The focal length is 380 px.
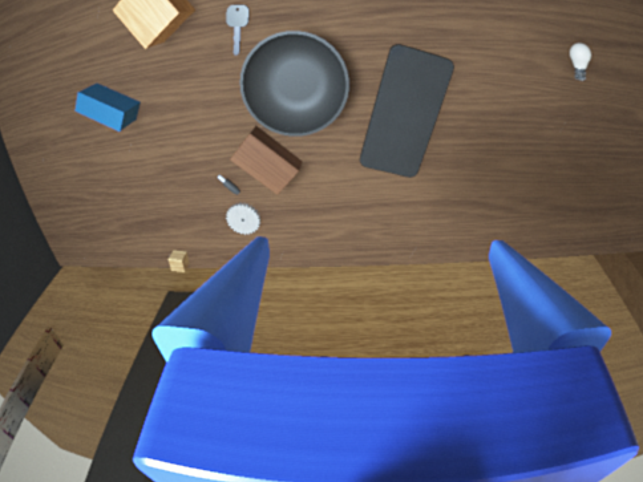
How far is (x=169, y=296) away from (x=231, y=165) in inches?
54.53

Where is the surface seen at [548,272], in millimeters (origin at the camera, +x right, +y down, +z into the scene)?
(976, 146, 1439)

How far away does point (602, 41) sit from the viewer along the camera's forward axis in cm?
30.8

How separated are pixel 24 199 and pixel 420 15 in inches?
26.34

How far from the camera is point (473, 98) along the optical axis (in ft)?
1.240

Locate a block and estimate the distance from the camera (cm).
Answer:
[266,160], 41.8 cm

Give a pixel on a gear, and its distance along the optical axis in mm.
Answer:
[243, 218], 495 mm

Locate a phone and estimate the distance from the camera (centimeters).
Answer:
(405, 110), 38.9 centimeters

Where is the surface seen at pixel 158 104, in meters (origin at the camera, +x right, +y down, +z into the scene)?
(-0.201, -0.164, 0.415)

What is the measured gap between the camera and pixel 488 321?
64.64 inches

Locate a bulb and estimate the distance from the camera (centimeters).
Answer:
(579, 60), 31.1 centimeters

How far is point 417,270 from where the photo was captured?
1.485m

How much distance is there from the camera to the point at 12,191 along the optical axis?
49.4 centimetres

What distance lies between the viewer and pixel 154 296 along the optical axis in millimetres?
1735

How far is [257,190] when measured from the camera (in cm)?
47.6

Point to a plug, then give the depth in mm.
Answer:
[229, 185], 464 mm

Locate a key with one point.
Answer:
[237,23]

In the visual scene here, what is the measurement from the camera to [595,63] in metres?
0.325

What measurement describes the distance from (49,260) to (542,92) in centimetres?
82.2

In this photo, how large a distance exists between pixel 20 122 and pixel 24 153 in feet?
0.172
